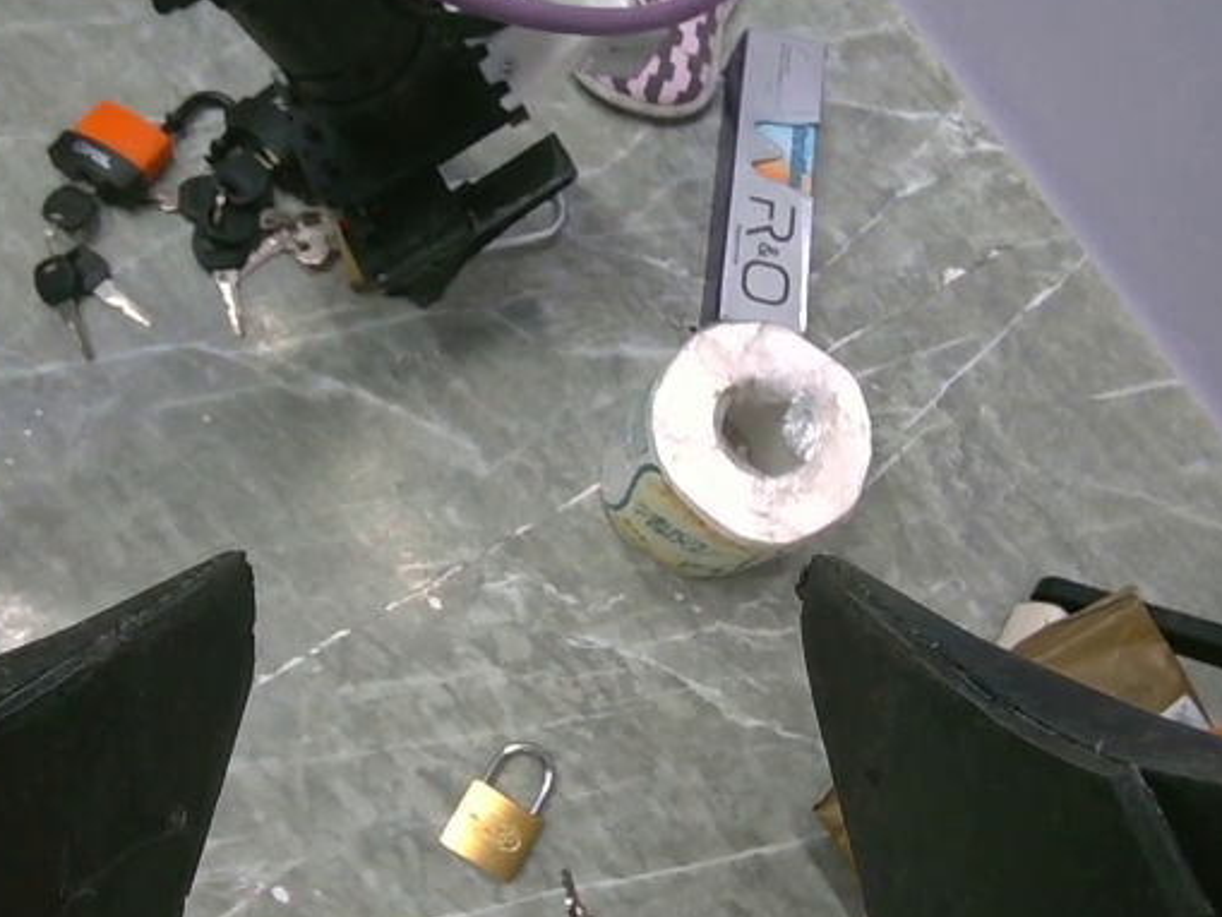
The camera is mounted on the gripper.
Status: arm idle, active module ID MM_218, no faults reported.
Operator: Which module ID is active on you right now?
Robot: The active module ID is MM_218.
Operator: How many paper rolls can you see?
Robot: I can see one paper roll.
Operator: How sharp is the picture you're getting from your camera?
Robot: Slightly soft, but clear enough
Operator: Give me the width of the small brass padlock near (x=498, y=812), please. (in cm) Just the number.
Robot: 3.7
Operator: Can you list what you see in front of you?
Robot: Padlocks, keys, a paper roll, a narrow box, a patterned shoe and black gripper parts
